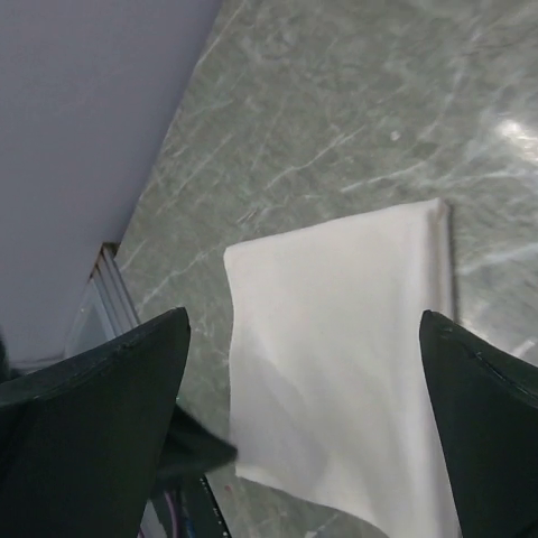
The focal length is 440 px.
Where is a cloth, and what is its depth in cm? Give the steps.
Position in the image: (333, 426)
Edge pixels: (336, 220), (346, 511)
Span in the image = sqrt((346 - 336)**2 + (511 - 220)**2) = 291 px
Physical span ~ 24.8 cm
Depth = focal length * physical span / span in the image = 440 * 24.8 / 291 = 37.5 cm
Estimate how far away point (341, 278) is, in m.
0.382
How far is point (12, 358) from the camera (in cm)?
78.3
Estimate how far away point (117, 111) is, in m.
0.581
